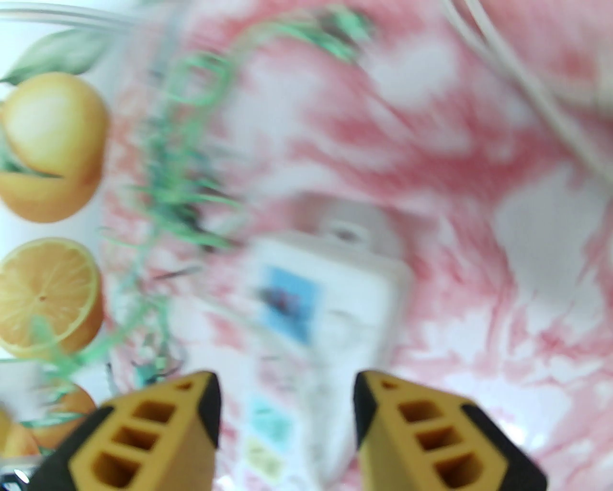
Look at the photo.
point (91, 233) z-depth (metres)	0.53
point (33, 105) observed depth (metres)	0.38
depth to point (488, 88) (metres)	0.11
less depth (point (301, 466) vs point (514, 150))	point (514, 150)
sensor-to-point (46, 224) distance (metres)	0.46
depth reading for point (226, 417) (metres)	0.25
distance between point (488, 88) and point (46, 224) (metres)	0.64
